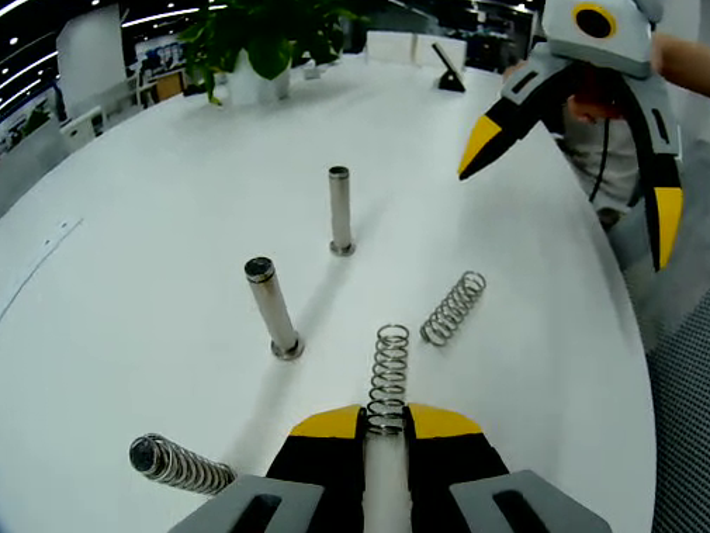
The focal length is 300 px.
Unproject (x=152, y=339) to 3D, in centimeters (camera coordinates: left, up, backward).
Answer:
(12.7, -4.5, -15.1)

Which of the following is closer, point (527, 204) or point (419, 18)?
point (527, 204)

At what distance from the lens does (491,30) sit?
10.604ft

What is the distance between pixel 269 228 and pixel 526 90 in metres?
0.22

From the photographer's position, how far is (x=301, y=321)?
164 mm

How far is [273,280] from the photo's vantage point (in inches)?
4.42

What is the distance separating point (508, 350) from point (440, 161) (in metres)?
0.24

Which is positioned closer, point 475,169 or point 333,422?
point 333,422

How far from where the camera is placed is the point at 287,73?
0.53m

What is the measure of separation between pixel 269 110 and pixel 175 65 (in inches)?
227.37

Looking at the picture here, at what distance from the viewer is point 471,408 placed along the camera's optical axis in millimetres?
124

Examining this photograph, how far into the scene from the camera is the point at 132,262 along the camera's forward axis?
0.20m

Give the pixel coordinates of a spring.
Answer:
(391,370)

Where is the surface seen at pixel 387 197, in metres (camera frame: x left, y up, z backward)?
(-0.028, 0.060, -0.253)

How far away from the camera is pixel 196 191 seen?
0.895ft

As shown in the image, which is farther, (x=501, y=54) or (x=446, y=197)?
(x=501, y=54)

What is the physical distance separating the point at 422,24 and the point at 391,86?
5.11 meters

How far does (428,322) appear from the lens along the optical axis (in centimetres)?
14.9
